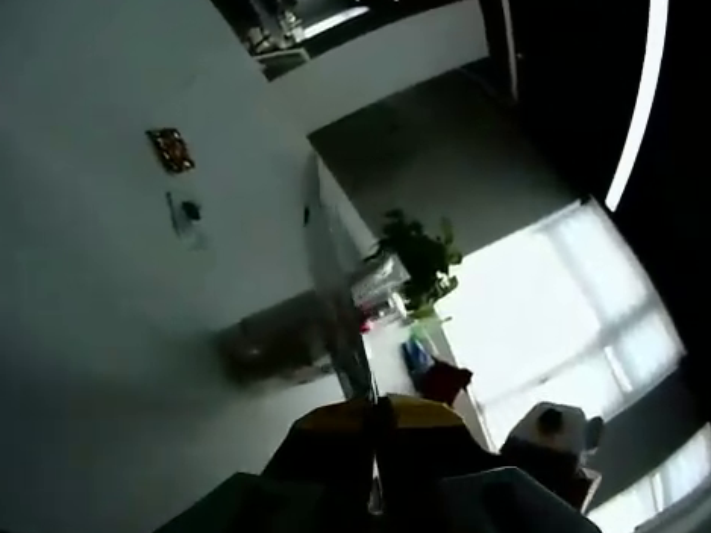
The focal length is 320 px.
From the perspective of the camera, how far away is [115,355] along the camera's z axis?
170 mm

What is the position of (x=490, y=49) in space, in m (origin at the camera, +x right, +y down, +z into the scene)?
(1.407, -2.271, 2.589)

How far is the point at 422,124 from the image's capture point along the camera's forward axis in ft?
10.778

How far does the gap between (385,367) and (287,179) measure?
0.544 meters

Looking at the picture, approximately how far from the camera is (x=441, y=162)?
3.049m

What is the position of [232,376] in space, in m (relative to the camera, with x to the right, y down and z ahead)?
(-0.119, 0.107, 0.284)

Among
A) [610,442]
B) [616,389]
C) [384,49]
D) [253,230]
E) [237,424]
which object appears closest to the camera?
[237,424]

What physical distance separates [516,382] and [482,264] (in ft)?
3.432

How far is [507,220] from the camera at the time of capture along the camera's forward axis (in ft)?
8.670

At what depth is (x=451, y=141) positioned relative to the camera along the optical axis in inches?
122.29

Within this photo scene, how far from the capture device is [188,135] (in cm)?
37.5

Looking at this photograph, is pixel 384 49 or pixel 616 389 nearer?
pixel 616 389

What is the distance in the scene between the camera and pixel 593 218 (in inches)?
92.43

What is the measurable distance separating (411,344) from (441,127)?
2.780 meters

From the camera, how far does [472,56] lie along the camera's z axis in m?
2.615

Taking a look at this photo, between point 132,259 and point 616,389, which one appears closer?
point 132,259

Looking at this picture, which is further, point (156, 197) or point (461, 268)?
point (461, 268)

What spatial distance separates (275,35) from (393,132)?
1.739m

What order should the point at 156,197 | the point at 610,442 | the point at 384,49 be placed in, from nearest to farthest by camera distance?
1. the point at 156,197
2. the point at 610,442
3. the point at 384,49

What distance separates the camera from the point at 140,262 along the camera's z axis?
0.228 metres

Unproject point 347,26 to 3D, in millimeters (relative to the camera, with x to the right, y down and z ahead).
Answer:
(-93, -2267, 2429)

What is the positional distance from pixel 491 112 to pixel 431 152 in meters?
0.913

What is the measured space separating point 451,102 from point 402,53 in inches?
41.80
